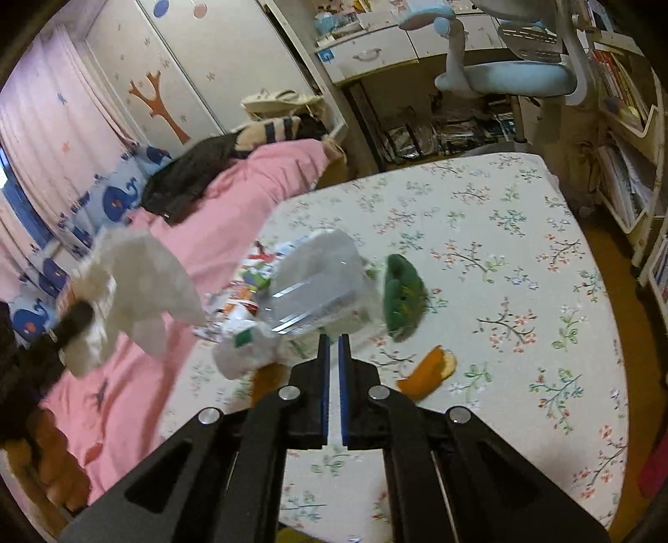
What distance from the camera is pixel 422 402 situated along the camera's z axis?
17.1 cm

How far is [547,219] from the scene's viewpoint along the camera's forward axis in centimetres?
21.1

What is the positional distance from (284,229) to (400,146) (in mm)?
1161

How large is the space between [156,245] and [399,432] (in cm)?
19.2

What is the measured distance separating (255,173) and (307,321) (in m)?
0.58

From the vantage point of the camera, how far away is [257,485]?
0.04 meters

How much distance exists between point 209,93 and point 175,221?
3.056 feet

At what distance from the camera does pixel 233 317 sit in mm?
275

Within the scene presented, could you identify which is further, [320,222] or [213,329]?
[320,222]

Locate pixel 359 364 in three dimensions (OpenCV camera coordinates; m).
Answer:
(0.010, 0.032, 0.097)

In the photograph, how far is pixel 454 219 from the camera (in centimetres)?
28.3

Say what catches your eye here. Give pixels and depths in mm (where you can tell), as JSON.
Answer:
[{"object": "green wrapper", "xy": [403, 292], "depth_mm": 206}, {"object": "clear plastic container", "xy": [317, 280]}, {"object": "orange peel", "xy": [430, 371], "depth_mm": 174}]

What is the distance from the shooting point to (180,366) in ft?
1.06

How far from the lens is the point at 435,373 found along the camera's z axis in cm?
17.3

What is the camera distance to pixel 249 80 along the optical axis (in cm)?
92.9

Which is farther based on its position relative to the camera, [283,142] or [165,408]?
[283,142]

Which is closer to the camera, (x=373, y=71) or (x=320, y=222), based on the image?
(x=320, y=222)

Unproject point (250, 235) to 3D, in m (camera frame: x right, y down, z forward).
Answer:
(-0.167, -0.092, 0.495)
